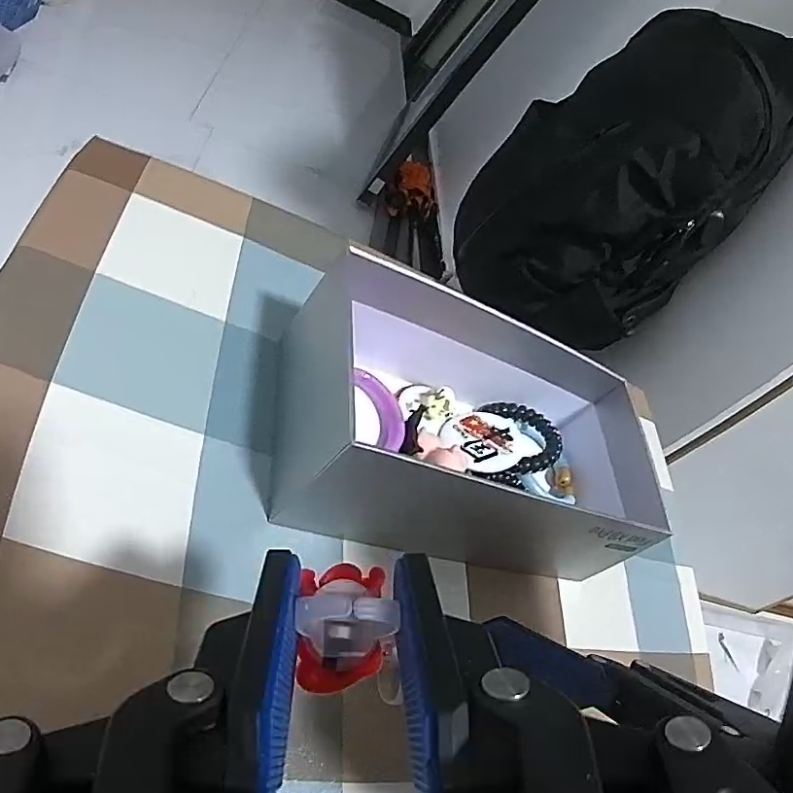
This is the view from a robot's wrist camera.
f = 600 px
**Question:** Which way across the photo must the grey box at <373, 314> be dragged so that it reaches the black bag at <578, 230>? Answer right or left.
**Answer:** Right

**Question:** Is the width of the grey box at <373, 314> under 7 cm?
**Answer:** Nope

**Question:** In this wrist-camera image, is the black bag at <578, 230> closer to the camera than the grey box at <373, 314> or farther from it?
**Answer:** Farther

